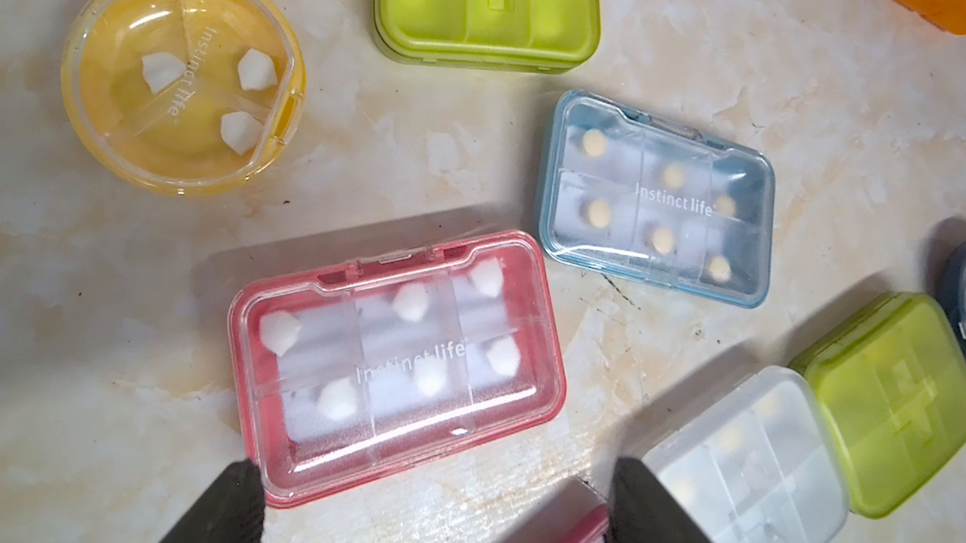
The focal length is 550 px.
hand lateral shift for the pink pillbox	left: 1.0 cm
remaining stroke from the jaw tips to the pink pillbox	8.0 cm
